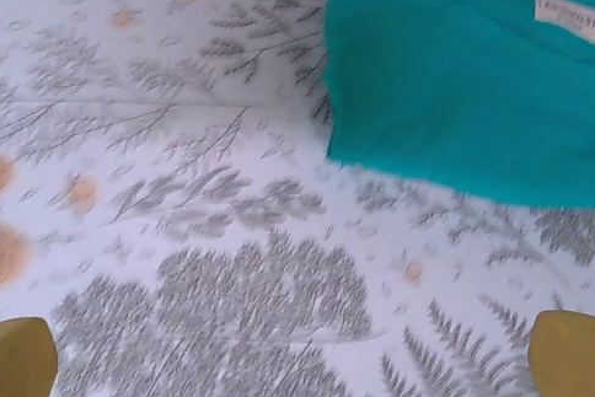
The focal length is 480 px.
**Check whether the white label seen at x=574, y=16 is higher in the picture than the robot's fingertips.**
yes

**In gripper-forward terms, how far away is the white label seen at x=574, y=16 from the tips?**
17.2 centimeters

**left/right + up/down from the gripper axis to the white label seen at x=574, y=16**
right 14.2 centimeters, up 3.4 centimeters

